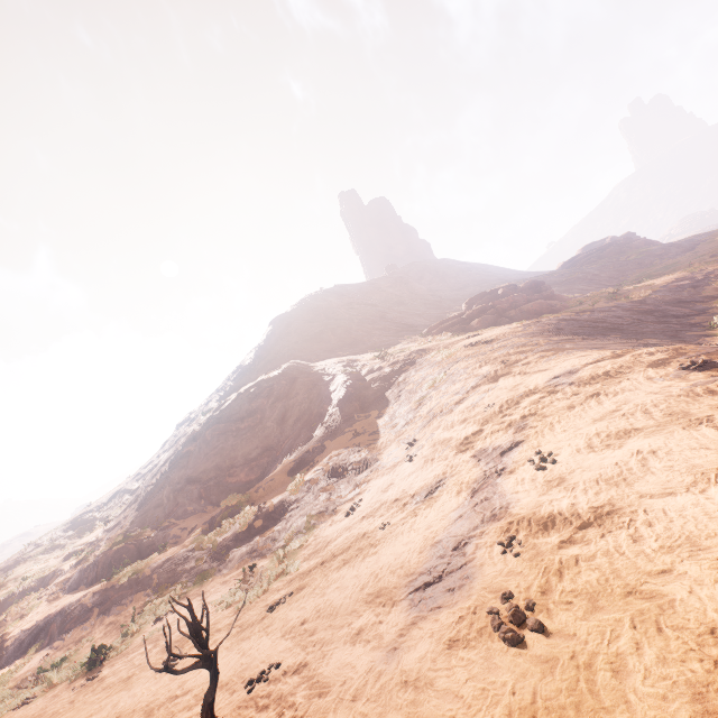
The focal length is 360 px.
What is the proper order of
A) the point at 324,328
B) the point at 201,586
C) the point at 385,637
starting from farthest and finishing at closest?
the point at 324,328
the point at 201,586
the point at 385,637

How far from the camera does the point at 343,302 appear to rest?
4725 centimetres

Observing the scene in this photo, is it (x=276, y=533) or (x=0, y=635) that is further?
(x=0, y=635)

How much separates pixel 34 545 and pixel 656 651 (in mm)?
48835

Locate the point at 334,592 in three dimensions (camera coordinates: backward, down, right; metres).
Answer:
(-7.95, 5.18, -0.53)

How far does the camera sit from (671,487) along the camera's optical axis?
5.37 metres

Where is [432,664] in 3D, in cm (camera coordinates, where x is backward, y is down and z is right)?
(-454, 387, 93)

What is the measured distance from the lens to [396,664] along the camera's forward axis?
15.9 ft

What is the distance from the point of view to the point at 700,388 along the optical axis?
782 centimetres

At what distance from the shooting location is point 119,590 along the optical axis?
652 inches

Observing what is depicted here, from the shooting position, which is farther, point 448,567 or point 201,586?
point 201,586

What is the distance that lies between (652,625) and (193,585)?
52.9 feet

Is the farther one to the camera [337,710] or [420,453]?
[420,453]

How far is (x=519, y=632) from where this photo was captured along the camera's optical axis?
4.34 metres

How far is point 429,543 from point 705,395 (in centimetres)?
656

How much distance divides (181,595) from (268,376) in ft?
55.8

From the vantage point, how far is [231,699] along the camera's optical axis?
595 centimetres

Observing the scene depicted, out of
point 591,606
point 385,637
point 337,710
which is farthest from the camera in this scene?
point 385,637

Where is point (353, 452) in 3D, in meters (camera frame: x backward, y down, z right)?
(-16.42, 4.29, -0.23)

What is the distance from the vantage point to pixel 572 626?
401cm

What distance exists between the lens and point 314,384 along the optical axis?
85.8 ft

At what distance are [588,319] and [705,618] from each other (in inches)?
773

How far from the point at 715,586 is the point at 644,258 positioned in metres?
59.3
